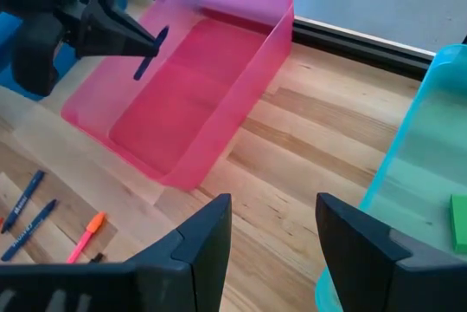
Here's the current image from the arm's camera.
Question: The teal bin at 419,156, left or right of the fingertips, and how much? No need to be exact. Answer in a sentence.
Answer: Laterally, the teal bin at 419,156 lies away from the gripper tips by 16 cm to the right.

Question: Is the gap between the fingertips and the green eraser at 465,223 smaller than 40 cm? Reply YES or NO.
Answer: YES.

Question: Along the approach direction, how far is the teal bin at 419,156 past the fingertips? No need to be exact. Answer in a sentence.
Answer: Along where the gripper points, the separation between its tips and the teal bin at 419,156 is 17 cm.

